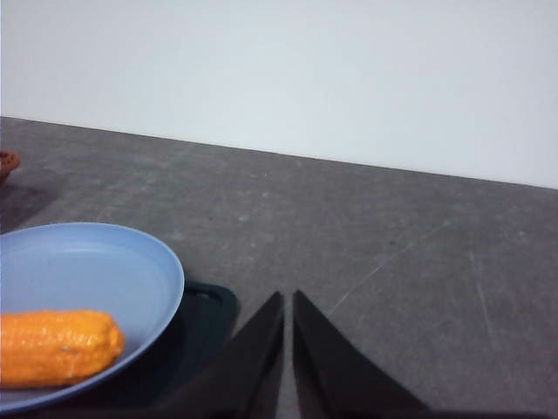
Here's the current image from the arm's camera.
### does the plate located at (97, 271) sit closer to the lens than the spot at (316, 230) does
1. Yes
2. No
1

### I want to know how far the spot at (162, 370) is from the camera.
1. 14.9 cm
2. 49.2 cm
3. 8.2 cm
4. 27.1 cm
4

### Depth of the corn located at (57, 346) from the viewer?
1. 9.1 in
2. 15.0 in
1

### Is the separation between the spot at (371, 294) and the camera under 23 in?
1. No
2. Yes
2

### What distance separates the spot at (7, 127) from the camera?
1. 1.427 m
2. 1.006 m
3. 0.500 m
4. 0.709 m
4

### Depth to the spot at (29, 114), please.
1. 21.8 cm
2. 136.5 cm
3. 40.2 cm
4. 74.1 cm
4

